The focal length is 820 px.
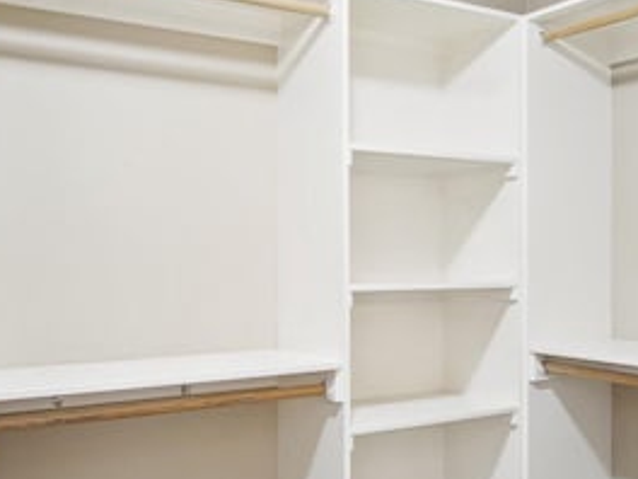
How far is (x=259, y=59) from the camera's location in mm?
2477

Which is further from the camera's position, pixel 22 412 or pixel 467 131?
pixel 467 131

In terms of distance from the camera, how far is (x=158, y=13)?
227 centimetres

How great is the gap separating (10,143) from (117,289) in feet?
1.47

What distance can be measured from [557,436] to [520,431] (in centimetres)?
16

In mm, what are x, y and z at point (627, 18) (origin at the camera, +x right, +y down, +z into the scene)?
(856, -611, 2235)

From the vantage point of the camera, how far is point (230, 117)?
2431mm

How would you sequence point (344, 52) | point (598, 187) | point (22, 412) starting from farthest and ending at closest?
1. point (598, 187)
2. point (344, 52)
3. point (22, 412)

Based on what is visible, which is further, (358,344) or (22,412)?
(358,344)

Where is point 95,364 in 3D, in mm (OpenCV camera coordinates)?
(-580, 330, 2189)

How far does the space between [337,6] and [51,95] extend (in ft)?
2.54

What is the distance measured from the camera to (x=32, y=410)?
1850 millimetres

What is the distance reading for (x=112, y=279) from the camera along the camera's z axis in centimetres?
225

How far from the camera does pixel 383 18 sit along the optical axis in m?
2.47

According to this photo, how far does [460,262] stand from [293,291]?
0.63 m

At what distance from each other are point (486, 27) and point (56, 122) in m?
1.31

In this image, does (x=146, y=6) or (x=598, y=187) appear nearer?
(x=146, y=6)

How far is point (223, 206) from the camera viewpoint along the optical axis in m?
2.41

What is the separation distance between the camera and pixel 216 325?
2382 mm

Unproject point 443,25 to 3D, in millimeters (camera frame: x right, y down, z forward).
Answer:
(392, -659, 2553)

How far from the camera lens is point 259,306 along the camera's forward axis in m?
2.44

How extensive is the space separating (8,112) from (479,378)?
1.58m

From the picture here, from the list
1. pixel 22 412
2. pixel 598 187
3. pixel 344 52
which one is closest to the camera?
pixel 22 412
